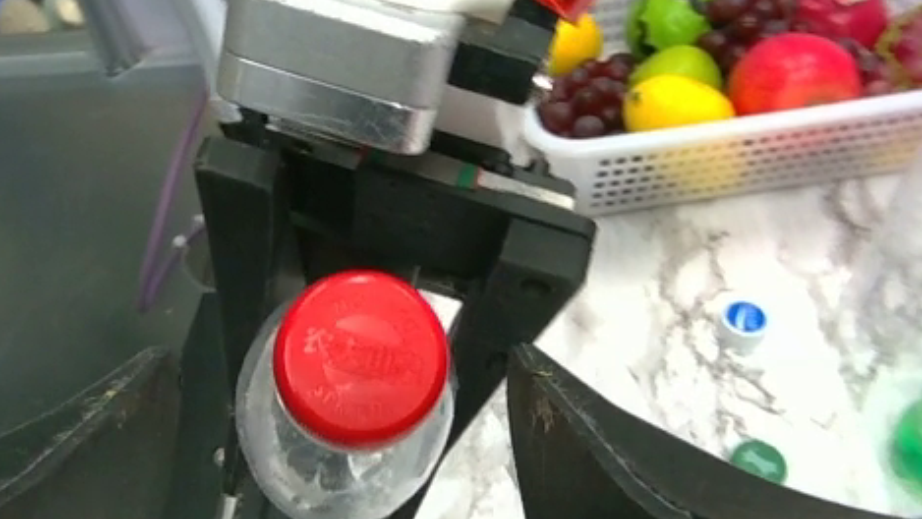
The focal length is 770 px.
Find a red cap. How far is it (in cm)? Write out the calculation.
Location: (360, 360)
Endpoints: (274, 359), (447, 359)
Apparent size = 447 - 274 = 173 px
Real size ≈ 3.0 cm
Distance from the camera = focal length · real size / apparent size = 770 · 3.0 / 173 = 13.4 cm
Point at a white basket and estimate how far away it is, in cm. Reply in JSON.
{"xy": [860, 138], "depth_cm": 51.4}
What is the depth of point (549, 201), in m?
0.194
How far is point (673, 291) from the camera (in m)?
0.529
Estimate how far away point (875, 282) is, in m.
0.498
